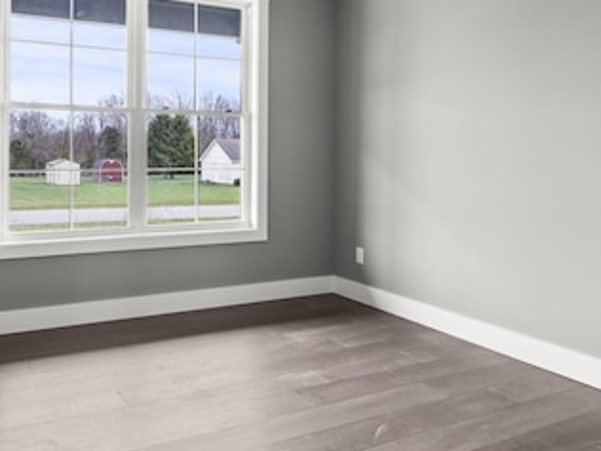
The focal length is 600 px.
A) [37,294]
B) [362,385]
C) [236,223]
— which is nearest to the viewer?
[362,385]

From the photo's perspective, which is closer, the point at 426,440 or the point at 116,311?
the point at 426,440

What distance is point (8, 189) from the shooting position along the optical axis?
3.71 m

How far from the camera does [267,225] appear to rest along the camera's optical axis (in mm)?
4723

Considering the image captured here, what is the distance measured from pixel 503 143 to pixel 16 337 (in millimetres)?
3204

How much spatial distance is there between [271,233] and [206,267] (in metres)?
0.61

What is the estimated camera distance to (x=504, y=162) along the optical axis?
3.70 m

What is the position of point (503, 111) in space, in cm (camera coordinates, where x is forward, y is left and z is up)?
(368, -119, 70)

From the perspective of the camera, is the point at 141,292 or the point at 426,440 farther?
the point at 141,292

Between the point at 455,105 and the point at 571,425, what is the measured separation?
1992 millimetres

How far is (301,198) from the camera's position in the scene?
4.92 meters

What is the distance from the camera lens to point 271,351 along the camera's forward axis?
363cm

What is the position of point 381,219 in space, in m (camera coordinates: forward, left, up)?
(4.61, -0.59, 0.06)

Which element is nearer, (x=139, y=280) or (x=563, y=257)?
(x=563, y=257)

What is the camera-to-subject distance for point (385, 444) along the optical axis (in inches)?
102

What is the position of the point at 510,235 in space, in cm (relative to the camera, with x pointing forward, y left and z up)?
(371, -121, -4)

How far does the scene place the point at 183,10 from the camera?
428 centimetres

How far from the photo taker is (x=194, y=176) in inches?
176

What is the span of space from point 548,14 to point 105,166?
9.60 feet

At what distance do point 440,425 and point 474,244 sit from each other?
1.44m

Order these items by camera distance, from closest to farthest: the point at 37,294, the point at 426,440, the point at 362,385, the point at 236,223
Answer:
the point at 426,440, the point at 362,385, the point at 37,294, the point at 236,223

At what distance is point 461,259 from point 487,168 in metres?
0.62

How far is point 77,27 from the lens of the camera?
3844mm
